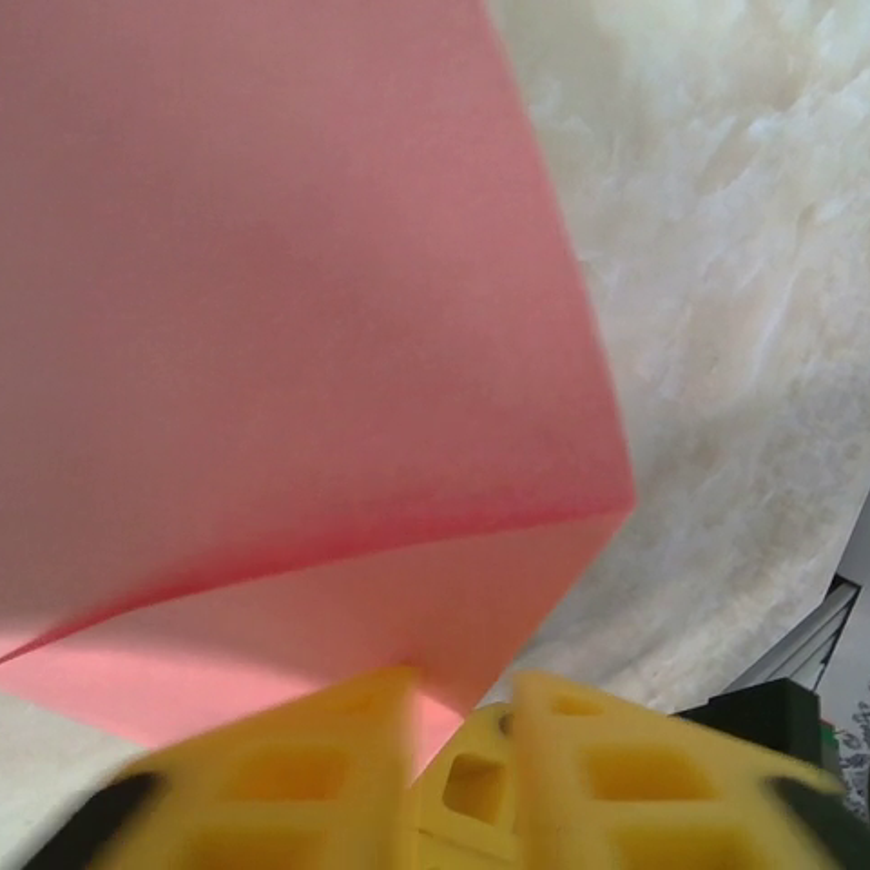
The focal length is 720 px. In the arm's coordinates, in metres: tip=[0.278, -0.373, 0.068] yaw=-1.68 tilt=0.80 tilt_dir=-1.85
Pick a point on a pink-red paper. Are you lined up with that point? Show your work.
Pink-red paper: at (254, 417)
Spot straight below the gripper: (301, 564)
Offset right in the picture ≈ 0.001 m
Offset up in the picture ≈ 0.023 m
Picture right, in the arm's axes = (cos(yaw), sin(yaw)) = (cos(-1.68), sin(-1.68)) = (-0.109, -0.994)
Picture up, in the arm's axes = (-sin(yaw), cos(yaw)) = (0.994, -0.109)
Move = offset right × picture right + offset up × picture up = 0.001 × (-0.109, -0.994) + 0.023 × (0.994, -0.109) = (0.023, -0.004) m
Goal = tip + move = (0.278, -0.373) + (0.023, -0.004) = (0.301, -0.377) m
Length of the move = √(0.023² + (-0.004)²) = 0.023 m
Lined up (within 0.02 m)? 0.023 ≥ 0.02, so no
